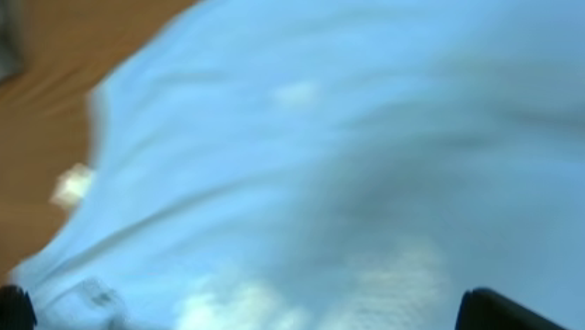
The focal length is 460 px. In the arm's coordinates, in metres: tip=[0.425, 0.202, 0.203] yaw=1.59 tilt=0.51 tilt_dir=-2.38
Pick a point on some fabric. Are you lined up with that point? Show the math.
Fabric: at (365, 157)
Going straight down, the gripper lands at: (363, 180)
Gap right in the image: about 0.001 m
Gap up in the image: about 0.015 m
Image right, in the arm's axes = (cos(yaw), sin(yaw)) = (cos(1.59), sin(1.59)) = (-0.019, 1.000)
Image up, in the arm's axes = (-sin(yaw), cos(yaw)) = (-1.000, -0.019)
Move = gap right * image right + gap up * image up = 0.001 * (-0.019, 1.000) + 0.015 * (-1.000, -0.019) = (-0.015, 0.001) m
Target = tip + move = (0.425, 0.202) + (-0.015, 0.001) = (0.410, 0.203) m
Length of the move = sqrt((-0.015)^2 + 0.001^2) = 0.015 m
Lined up (within 0.02 m)? 0.015 < 0.02, so yes
